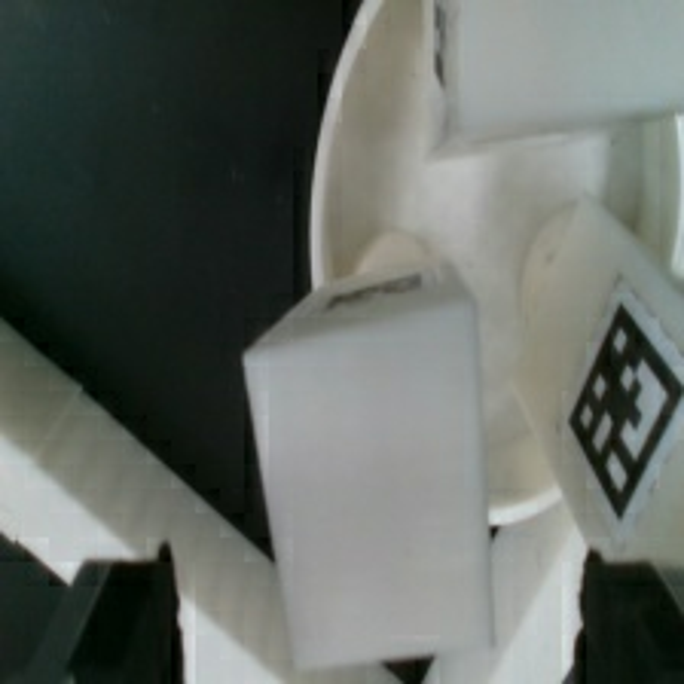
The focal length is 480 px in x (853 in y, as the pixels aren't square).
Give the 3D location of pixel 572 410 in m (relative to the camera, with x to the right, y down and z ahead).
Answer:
(0.053, 0.010, 0.114)

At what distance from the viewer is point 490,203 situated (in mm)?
152

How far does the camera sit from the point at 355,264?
0.152 meters

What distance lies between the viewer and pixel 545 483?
0.473ft

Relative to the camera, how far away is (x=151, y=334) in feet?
0.576

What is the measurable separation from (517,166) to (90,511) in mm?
150

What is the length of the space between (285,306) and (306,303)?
0.232ft

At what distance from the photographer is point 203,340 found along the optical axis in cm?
17.5

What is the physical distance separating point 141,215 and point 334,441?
4.75 inches

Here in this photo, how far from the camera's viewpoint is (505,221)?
0.501 feet

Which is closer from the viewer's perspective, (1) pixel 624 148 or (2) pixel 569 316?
(2) pixel 569 316

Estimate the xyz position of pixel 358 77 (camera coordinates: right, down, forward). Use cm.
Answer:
(0.3, -4.2, 13.9)

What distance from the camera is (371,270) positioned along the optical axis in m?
0.149

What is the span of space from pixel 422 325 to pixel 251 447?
128 mm

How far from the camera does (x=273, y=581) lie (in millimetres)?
190

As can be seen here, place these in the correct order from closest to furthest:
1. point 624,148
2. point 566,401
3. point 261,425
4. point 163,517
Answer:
1. point 261,425
2. point 566,401
3. point 624,148
4. point 163,517

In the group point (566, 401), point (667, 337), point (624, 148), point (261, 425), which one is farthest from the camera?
point (624, 148)

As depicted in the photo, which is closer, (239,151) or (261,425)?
(261,425)

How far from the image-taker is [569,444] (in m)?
0.112

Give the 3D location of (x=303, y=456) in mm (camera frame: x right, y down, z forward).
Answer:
(-6, 10, 72)

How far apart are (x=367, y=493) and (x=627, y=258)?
73 millimetres

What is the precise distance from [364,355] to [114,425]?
0.147 meters

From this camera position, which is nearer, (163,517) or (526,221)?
(526,221)
